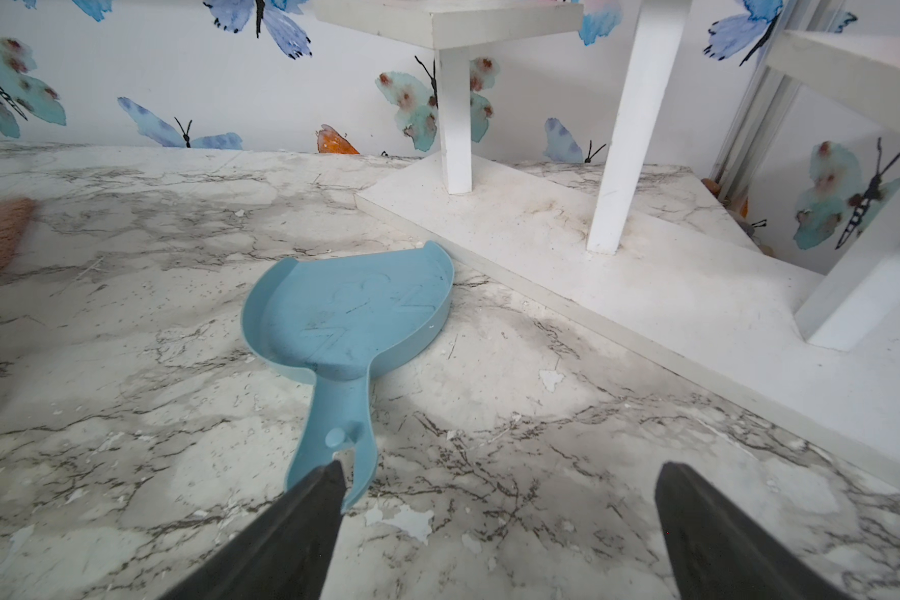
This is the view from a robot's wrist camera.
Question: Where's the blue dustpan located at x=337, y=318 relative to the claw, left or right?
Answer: left

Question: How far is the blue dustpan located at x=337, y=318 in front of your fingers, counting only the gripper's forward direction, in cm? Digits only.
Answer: 14.8

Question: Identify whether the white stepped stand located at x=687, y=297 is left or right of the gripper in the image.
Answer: right

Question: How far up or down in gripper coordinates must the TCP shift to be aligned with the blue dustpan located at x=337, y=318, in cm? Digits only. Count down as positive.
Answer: 3.8

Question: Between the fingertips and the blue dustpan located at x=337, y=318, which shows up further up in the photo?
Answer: the blue dustpan located at x=337, y=318

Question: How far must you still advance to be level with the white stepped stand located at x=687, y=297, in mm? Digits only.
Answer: 168

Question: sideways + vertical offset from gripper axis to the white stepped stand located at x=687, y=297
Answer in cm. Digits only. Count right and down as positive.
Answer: 14.6, 3.1

